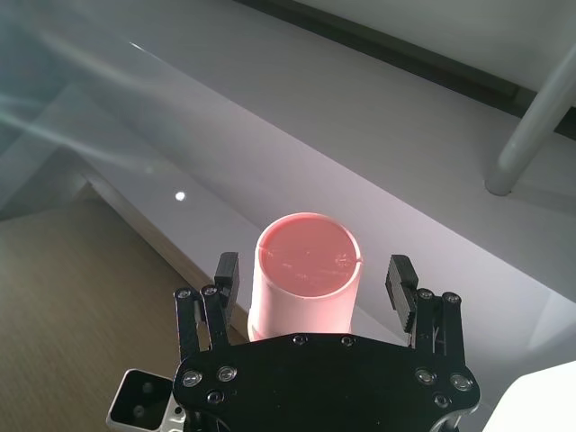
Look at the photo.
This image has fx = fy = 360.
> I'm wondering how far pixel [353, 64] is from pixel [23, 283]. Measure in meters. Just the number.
1.207
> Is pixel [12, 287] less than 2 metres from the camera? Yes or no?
Yes.
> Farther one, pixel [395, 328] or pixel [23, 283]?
pixel [23, 283]
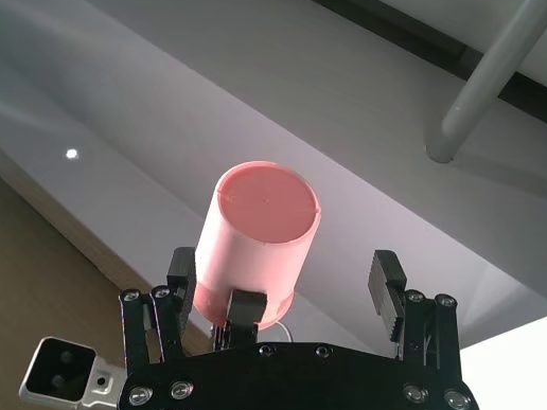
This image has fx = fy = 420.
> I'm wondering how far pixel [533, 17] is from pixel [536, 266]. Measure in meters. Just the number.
0.346
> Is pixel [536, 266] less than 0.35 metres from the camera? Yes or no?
No.
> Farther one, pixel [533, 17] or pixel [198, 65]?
pixel [198, 65]
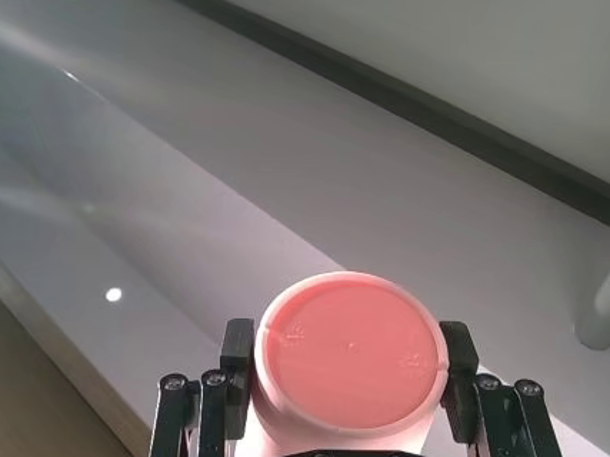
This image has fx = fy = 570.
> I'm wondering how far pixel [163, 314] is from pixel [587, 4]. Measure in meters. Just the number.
1.062
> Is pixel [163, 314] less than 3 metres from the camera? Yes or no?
Yes.
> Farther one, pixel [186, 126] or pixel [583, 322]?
pixel [186, 126]
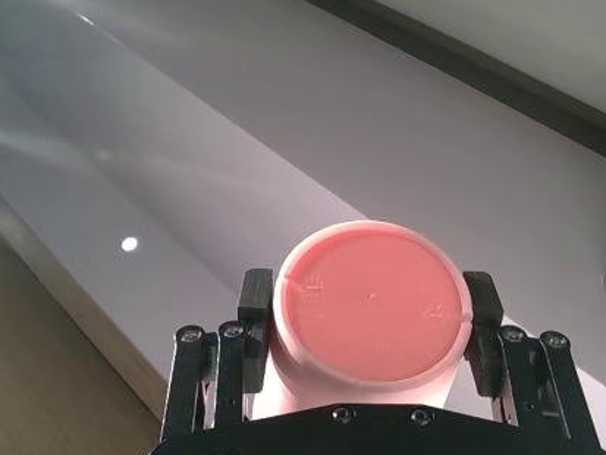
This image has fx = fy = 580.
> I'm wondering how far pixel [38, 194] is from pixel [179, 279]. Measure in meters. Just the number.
0.503
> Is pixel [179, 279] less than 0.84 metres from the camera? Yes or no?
No.
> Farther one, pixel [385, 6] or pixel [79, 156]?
pixel [79, 156]
